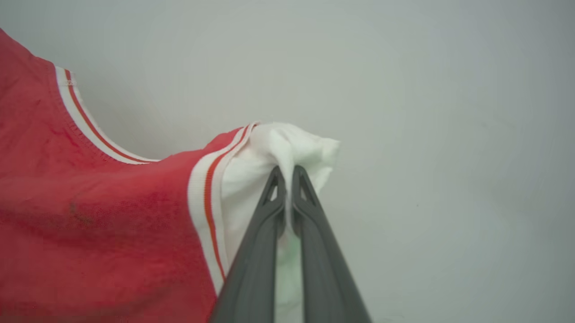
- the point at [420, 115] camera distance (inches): 9.7
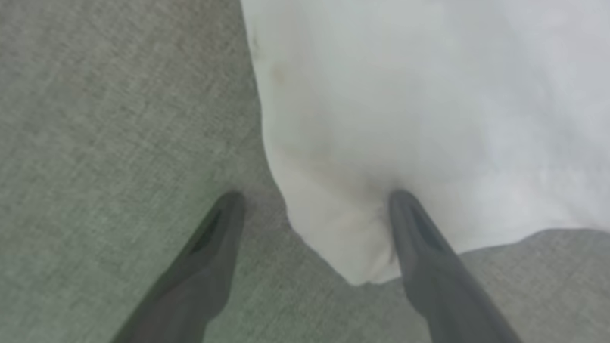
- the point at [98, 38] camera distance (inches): 3.7
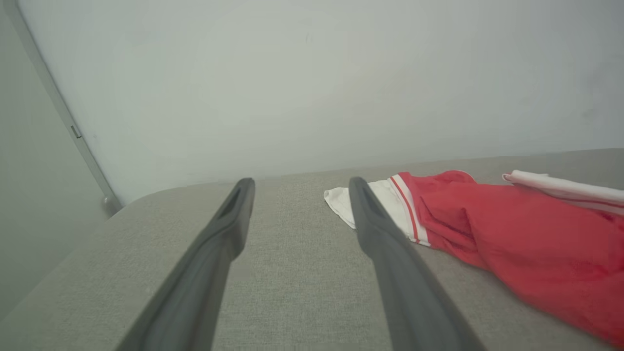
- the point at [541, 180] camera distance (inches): 9.5
